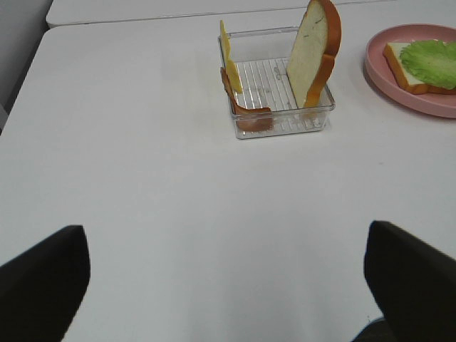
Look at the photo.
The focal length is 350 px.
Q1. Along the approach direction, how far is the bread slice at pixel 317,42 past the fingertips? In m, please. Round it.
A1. About 0.36m

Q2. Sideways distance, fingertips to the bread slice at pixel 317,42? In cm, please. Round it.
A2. Right by 12cm

